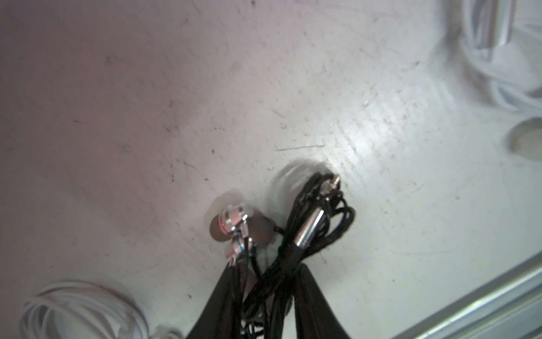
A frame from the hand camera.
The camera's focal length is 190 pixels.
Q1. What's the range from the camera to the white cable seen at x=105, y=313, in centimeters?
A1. Estimated at 9.8cm.

